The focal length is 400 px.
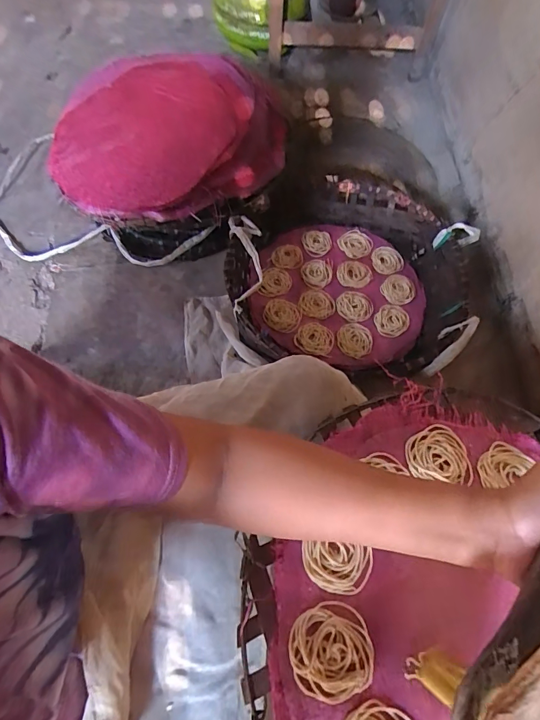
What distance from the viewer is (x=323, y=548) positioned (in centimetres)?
37.6

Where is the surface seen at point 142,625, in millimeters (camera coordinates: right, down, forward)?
(-127, 264, 393)

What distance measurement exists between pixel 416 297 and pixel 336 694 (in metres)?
0.68

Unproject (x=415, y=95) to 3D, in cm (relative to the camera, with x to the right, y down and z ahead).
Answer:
(43.5, -79.1, 118.6)

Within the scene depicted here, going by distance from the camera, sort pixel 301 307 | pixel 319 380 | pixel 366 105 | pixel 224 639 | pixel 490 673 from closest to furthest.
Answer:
1. pixel 490 673
2. pixel 224 639
3. pixel 319 380
4. pixel 301 307
5. pixel 366 105

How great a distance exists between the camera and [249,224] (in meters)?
0.76

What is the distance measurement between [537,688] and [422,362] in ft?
1.68

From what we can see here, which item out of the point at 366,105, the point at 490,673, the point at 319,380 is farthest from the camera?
the point at 366,105

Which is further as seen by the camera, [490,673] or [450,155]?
[450,155]

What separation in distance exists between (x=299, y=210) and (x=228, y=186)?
20.6 centimetres

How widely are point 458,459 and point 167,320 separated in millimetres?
558

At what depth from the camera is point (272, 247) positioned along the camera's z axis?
33.79 inches

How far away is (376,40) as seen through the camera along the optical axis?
3.908ft

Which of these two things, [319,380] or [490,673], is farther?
[319,380]

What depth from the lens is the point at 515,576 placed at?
29.0 cm

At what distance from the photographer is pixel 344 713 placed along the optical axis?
327mm

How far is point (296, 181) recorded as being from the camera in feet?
2.65

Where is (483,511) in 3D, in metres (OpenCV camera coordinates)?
(0.162, 0.115, 0.300)

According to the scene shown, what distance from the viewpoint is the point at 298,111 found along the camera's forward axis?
1.14 metres

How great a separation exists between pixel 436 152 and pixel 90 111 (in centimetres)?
83.1

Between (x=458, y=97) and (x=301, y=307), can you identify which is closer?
(x=301, y=307)

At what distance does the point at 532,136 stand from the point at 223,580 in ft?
3.06

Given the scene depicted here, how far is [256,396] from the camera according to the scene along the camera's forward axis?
467 mm
